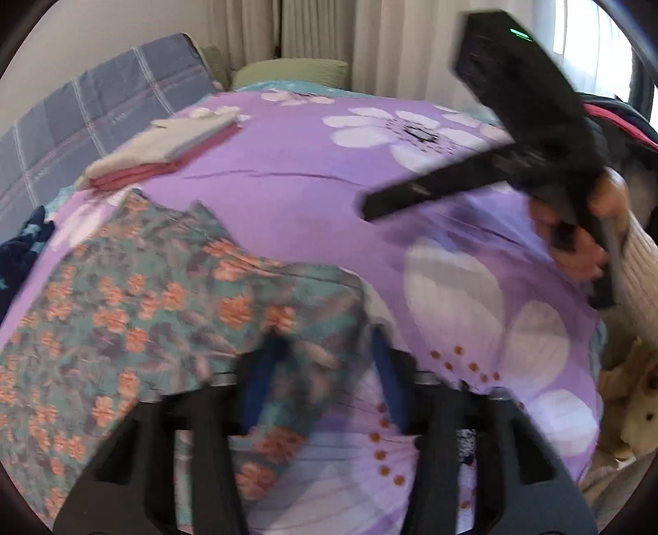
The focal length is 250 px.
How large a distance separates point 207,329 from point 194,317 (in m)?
0.012

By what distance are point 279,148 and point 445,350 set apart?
24.1cm

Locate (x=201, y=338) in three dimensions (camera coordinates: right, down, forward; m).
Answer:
(-0.069, 0.039, 0.125)

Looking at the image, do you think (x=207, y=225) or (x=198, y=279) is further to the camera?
(x=207, y=225)

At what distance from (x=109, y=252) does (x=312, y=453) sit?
9.25 inches

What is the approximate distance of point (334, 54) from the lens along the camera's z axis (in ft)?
2.493

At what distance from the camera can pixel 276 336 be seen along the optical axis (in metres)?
0.111

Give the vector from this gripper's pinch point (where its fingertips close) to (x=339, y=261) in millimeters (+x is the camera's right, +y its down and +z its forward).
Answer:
(9, -39, 32)

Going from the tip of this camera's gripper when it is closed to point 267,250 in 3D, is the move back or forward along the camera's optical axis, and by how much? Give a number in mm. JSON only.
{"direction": "forward", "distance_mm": 35}

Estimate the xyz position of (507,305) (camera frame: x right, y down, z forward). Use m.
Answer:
(0.126, 0.027, 0.142)

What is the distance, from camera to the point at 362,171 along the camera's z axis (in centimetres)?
20.9

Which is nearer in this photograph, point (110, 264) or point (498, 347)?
point (498, 347)

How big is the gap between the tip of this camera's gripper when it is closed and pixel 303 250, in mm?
60

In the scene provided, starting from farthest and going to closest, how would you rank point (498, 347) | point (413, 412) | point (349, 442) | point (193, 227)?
point (193, 227)
point (498, 347)
point (349, 442)
point (413, 412)

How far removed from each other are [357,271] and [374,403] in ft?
0.265

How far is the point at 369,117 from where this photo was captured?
0.303 m

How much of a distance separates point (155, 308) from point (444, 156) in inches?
11.96

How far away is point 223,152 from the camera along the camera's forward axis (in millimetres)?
279

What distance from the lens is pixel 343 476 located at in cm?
8.7

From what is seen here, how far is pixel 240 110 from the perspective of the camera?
52.5cm

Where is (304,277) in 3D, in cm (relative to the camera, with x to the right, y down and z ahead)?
(-1.1, 0.5, 13.1)

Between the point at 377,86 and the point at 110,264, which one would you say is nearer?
the point at 110,264

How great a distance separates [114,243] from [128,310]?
92 mm

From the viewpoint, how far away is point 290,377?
0.108 meters

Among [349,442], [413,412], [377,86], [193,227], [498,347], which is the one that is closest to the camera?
[413,412]

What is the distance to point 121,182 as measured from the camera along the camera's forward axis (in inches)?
11.18

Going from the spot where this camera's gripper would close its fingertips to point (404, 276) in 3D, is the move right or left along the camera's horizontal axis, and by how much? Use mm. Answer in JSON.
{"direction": "right", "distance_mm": 51}
